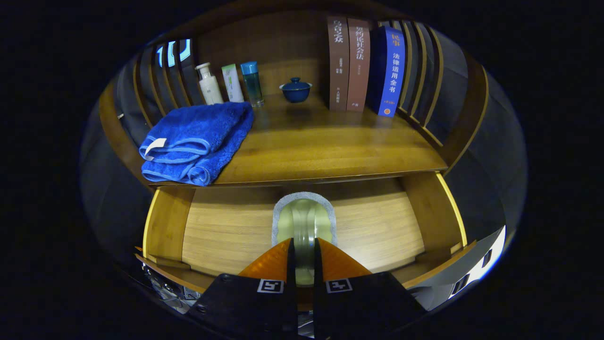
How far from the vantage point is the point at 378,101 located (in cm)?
25.5

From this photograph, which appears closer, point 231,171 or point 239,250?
point 231,171

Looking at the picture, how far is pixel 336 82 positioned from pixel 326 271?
1.017 feet

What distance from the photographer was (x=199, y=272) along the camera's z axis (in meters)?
0.18

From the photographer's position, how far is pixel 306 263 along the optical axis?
0.11 metres

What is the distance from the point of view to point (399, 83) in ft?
0.65

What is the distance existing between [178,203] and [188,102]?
0.936ft

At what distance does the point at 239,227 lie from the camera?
251 millimetres

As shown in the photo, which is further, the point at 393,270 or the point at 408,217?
the point at 408,217

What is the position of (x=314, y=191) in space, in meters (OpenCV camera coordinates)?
(0.016, 0.034, 0.295)

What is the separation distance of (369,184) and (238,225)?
0.28 metres

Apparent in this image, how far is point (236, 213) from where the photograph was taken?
270 mm

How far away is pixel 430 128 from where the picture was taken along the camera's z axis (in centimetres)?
20.7

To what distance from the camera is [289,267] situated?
8.4 cm

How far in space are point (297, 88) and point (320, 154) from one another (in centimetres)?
19.7

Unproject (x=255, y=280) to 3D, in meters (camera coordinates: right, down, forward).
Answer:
(-0.027, 0.063, 0.060)

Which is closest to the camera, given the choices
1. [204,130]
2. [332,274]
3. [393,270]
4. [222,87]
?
[332,274]

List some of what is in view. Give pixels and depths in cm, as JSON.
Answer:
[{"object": "open drawer", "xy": [226, 231], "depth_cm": 24.5}]
